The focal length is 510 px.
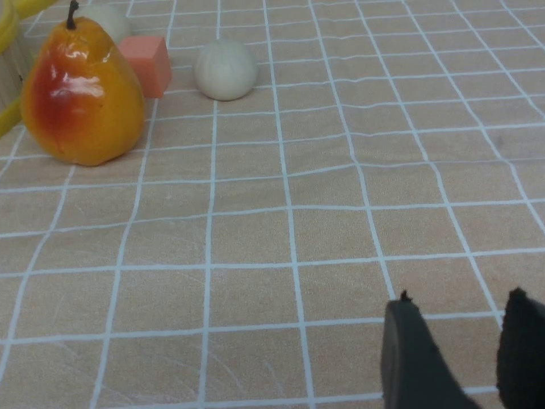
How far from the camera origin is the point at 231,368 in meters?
0.245

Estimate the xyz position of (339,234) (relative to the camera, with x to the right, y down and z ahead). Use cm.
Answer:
(3.9, 1.8, 30.4)

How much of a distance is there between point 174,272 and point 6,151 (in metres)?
0.184

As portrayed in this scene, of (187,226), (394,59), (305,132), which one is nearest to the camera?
(187,226)

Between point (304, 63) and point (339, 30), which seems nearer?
point (304, 63)

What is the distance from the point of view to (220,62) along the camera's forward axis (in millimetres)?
404

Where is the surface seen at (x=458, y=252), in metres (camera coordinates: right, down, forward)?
(0.105, 0.027, 0.293)

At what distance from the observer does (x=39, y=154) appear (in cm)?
37.2

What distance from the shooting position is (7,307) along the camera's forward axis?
0.895ft

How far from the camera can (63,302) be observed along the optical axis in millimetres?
274

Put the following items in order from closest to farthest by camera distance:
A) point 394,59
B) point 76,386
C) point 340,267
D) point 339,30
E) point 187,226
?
point 76,386, point 340,267, point 187,226, point 394,59, point 339,30

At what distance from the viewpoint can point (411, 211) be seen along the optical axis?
1.035 ft

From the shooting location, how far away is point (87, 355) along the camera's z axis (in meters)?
0.252

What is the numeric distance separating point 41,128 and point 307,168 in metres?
0.176

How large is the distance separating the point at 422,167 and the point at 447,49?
17.8 centimetres

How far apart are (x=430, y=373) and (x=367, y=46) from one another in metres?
0.432

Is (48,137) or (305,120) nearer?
(48,137)

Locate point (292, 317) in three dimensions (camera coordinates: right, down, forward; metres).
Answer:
(0.010, 0.058, 0.265)

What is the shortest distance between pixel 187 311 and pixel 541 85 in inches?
13.26

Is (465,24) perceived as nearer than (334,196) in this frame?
No

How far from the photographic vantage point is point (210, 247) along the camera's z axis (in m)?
0.298

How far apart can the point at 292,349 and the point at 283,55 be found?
30.1 centimetres

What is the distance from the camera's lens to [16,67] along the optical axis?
398 mm
